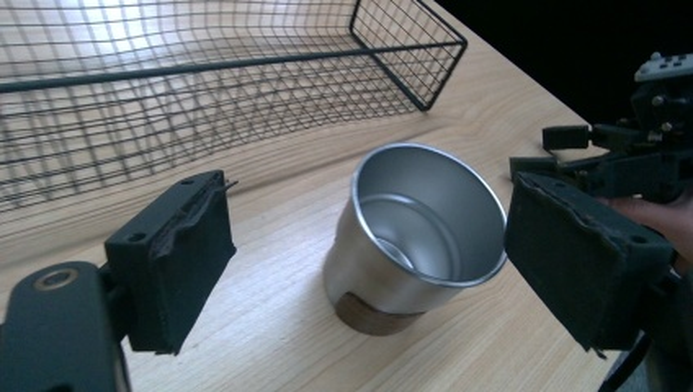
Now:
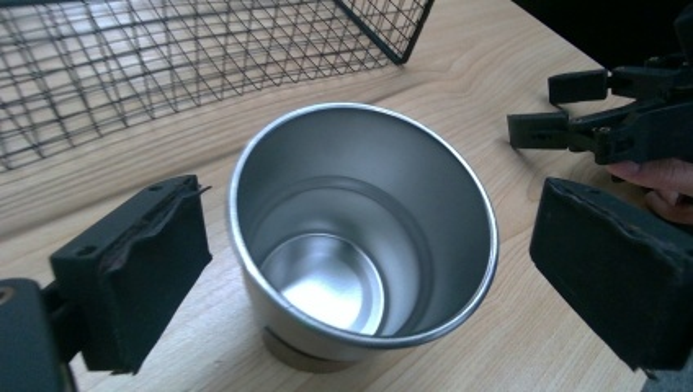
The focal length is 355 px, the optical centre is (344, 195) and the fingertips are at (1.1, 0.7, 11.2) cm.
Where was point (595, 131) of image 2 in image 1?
[576, 173]
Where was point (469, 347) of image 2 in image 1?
[480, 328]
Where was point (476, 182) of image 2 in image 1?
[494, 197]
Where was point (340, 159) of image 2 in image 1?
[399, 179]
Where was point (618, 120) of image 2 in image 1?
[593, 165]
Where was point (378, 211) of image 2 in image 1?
[420, 219]
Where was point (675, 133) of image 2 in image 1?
[634, 177]
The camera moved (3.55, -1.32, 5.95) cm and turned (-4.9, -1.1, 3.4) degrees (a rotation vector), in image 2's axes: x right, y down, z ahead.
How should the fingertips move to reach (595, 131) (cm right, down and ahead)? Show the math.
In image 1: (576, 173)
Lens distortion: small
Without the rotation = (576, 173) rotated by (4.9, 1.1, -3.4) degrees = (586, 127)
Shift in x = 586 − 595 = -9 px, too small to triangulate
Estimated depth ≈ 20.4 cm
Right of the camera ≈ 14.6 cm
Down from the camera ≈ -3.7 cm
From the fingertips = (right, down, depth) − fingertips = (14.6, -3.7, 20.4) − (1.1, 0.7, 11.2) = (13.5, -4.4, 9.2) cm
Between the fingers? no
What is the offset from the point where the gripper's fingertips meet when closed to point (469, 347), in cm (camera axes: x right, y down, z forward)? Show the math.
In image 1: (480, 328)
Lens distortion: small
Without the rotation = (480, 328) rotated by (4.9, 1.1, -3.4) degrees = (491, 287)
Shift in y = 287 − 347 = -60 px
Pixels from centre = 287 − 195 = 92 px
Depth = (focal length × move down − pixels from centre × move ahead) ÷ shift = (355 × (-1.32) − 92 × 5.95) ÷ (-60) = (-468.6 − 547.4) ÷ (-60) = -1016 ÷ (-60) = 16.9 cm
Right of the camera = (x − centre x) × depth ÷ focal length = (469 − 344) × 16.9 ÷ 355 = 6.0 cm
Down from the camera = (y − centre y) × depth ÷ focal length = (347 − 195) × 16.9 ÷ 355 = 7.2 cm
From the fingertips = (right, down, depth) − fingertips = (6.0, 7.2, 16.9) − (1.1, 0.7, 11.2) = (4.9, 6.5, 5.7) cm
Between the fingers? no
